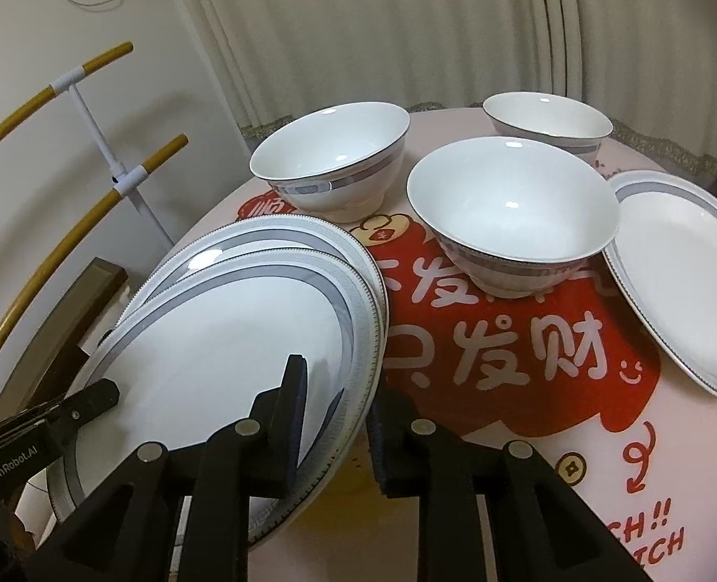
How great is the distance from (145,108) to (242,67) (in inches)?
19.35

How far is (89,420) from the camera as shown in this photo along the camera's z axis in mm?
137

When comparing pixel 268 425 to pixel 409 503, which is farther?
pixel 409 503

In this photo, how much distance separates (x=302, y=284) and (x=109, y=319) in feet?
3.58

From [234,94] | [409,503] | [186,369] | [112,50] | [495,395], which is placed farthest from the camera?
[234,94]

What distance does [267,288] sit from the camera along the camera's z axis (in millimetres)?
177

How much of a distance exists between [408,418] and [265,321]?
0.11 m

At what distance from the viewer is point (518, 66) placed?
2.486ft

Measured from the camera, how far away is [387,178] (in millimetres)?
219

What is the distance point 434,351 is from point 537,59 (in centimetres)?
105.7

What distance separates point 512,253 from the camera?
188 mm

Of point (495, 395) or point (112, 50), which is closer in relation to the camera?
point (495, 395)

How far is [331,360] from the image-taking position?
5.42 inches

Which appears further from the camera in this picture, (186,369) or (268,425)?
(186,369)

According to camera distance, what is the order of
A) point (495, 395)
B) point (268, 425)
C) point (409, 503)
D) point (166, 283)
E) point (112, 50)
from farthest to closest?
point (112, 50)
point (166, 283)
point (495, 395)
point (409, 503)
point (268, 425)

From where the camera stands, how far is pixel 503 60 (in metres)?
0.77

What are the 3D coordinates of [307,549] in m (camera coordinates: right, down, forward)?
(-0.020, 0.119, 0.112)

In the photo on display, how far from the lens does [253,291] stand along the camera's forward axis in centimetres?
18.1

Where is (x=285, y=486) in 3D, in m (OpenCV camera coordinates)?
(-0.016, 0.045, 0.063)

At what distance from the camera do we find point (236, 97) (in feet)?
4.35

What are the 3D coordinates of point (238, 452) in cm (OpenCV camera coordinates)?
(-2.7, 3.8, 6.4)

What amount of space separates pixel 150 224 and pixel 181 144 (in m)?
0.34

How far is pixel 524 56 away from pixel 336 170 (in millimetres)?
1011
